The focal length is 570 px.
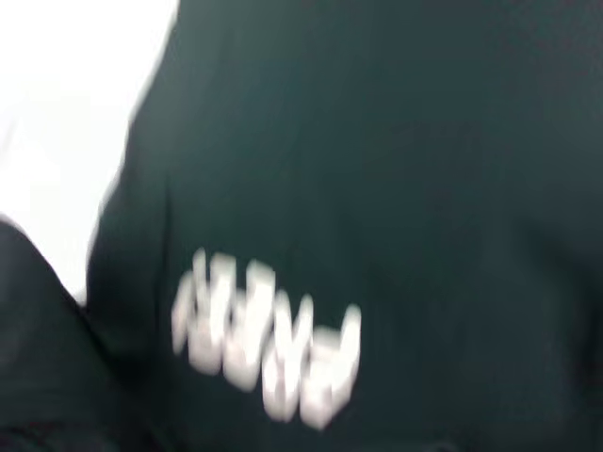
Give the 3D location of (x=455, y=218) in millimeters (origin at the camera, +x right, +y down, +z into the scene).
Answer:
(82, -4, 314)

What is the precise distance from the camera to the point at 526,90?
312mm

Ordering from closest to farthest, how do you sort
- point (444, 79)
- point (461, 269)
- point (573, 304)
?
point (573, 304), point (461, 269), point (444, 79)

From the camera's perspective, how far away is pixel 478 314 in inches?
11.32

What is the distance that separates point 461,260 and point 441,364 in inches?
2.19

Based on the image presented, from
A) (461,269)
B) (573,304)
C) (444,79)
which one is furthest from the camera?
(444,79)

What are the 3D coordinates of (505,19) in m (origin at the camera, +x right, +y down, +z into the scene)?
(0.116, -0.122, 0.337)

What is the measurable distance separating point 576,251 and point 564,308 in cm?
2.7

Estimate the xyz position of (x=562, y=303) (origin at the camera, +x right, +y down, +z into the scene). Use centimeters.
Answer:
(11.7, 3.5, 26.4)

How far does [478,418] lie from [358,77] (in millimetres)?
241

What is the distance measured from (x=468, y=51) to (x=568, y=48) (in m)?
0.060

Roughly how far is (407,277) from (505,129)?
97 millimetres

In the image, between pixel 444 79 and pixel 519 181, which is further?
pixel 444 79

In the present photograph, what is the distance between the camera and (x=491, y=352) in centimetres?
27.6

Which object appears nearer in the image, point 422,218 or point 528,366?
point 528,366

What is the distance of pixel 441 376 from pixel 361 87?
0.207 metres

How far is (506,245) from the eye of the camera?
0.953ft

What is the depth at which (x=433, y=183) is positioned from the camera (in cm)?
33.2

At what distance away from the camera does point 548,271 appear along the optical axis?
27.3 centimetres

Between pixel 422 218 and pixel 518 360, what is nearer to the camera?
pixel 518 360

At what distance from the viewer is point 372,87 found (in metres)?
0.391

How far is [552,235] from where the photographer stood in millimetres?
277

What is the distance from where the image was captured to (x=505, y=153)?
0.308 metres
